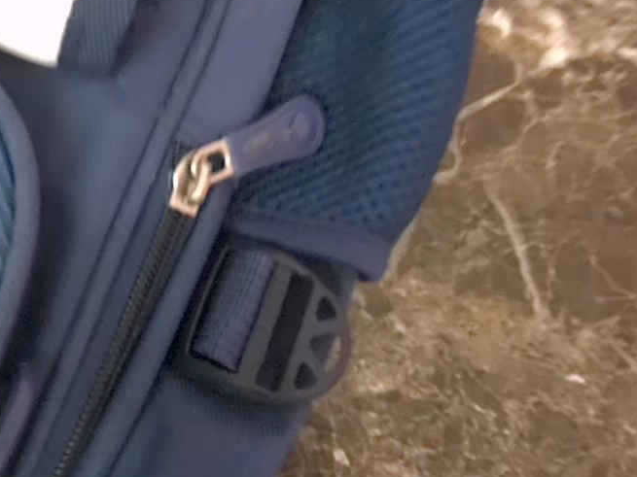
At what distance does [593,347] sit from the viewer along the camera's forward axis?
0.217m

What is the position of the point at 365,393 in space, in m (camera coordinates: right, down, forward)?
(0.011, 0.041, 0.203)

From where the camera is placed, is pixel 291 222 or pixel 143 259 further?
pixel 291 222

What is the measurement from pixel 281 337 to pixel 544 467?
97 millimetres

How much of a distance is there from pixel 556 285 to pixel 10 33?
0.558 ft

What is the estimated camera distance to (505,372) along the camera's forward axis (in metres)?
0.211

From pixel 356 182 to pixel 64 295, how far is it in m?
0.071

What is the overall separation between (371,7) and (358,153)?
3.4 cm

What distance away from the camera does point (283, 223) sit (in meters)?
0.156

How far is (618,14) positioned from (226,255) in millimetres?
161

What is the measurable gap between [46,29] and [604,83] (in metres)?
0.181

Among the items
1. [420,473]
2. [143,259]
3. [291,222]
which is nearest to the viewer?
[143,259]

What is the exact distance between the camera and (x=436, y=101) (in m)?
0.162

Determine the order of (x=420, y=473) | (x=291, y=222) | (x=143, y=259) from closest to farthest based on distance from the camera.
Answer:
(x=143, y=259) → (x=291, y=222) → (x=420, y=473)

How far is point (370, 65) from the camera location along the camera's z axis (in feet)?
0.529

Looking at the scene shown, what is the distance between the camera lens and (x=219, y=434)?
14.9 cm

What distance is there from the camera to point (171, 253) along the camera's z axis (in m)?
0.138

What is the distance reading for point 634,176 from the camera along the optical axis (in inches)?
8.96

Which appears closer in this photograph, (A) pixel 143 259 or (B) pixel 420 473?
(A) pixel 143 259

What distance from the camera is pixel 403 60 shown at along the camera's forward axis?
0.160 m

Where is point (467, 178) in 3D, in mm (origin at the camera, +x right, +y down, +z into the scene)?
(43, -19, 218)

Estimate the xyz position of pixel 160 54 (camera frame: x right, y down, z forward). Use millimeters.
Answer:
(-34, -37, 133)
